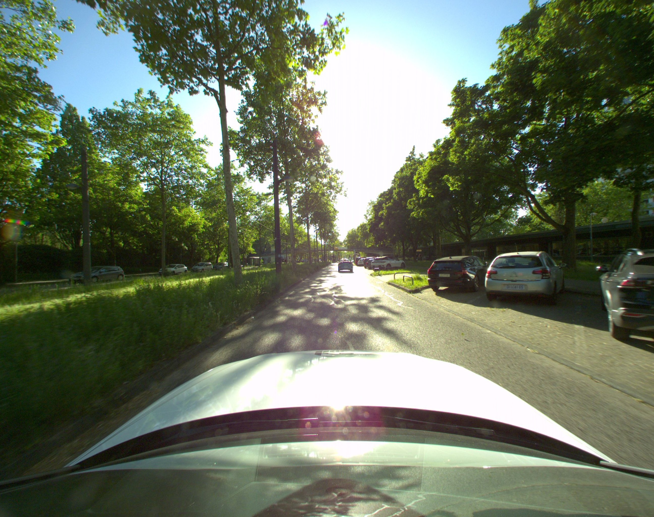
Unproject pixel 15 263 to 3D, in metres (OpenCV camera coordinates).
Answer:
(-31.97, 0.67, 24.73)

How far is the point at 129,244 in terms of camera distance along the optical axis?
127 feet

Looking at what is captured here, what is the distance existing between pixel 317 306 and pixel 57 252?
121ft

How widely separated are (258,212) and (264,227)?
5.04 metres

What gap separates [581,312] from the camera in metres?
5.94

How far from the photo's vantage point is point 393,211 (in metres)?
33.5

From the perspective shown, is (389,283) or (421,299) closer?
(421,299)

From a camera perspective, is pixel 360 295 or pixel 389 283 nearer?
pixel 360 295

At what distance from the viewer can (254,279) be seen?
9449 mm

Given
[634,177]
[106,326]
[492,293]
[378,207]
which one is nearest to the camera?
[106,326]

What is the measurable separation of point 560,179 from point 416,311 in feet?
22.7

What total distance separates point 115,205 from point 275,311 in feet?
94.6

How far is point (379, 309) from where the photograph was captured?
7.43 m

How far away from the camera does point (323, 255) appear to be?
58.8 metres

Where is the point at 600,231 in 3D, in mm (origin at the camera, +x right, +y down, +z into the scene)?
(26344, -2482, 23968)

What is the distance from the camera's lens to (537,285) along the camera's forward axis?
6837 millimetres

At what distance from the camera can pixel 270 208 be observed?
50.7 meters

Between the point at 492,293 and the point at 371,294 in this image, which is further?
the point at 371,294

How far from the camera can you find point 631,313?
3.76 metres

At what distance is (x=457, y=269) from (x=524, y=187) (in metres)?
8.64

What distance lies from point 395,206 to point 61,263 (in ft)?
137

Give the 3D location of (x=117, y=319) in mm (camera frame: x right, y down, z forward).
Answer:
(-3458, 999, 3960)

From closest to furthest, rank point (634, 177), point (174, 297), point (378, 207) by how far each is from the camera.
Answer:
point (174, 297) → point (634, 177) → point (378, 207)
